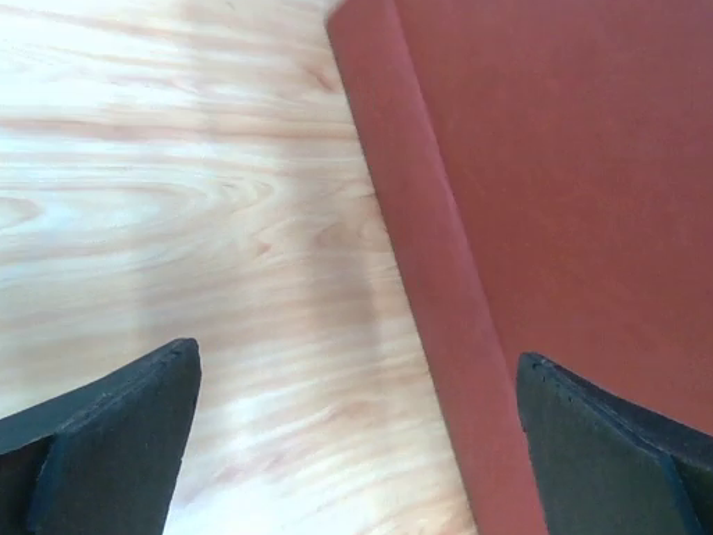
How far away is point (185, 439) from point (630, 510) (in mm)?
104

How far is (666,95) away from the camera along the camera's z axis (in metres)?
0.155

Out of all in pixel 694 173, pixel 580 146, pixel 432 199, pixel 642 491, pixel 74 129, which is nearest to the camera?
pixel 642 491

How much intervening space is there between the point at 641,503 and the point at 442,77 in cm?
18.0

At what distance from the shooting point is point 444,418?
0.282m

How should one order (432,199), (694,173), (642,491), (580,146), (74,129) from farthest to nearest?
(432,199)
(74,129)
(580,146)
(694,173)
(642,491)

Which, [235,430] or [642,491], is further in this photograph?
[235,430]

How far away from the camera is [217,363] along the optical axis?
21.9cm

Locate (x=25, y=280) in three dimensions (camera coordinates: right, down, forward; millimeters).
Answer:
(-114, 4, 186)

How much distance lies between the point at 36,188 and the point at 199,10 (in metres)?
0.107

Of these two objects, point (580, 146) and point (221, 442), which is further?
point (221, 442)

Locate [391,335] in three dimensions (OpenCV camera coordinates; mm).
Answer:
(17, 34, 271)

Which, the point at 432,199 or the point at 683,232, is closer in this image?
the point at 683,232

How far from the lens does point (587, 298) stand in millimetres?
192

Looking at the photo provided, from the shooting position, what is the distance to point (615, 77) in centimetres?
16.5

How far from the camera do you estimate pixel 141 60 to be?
8.76 inches

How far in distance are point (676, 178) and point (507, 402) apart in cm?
12.3

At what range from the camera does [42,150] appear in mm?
196

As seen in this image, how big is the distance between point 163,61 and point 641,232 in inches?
7.64

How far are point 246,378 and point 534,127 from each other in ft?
0.487

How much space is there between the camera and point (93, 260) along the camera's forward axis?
0.655 feet

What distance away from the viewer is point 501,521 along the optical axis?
0.870 feet

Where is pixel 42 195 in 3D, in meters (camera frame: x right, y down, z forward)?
(-0.112, -0.026, 0.194)
